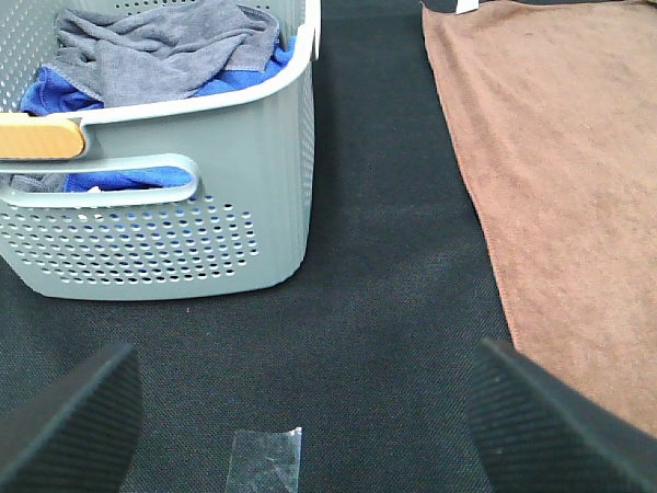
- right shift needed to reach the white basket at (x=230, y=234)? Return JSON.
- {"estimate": false}
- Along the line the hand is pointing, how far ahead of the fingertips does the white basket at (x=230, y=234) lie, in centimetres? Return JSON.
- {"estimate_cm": 23.8}
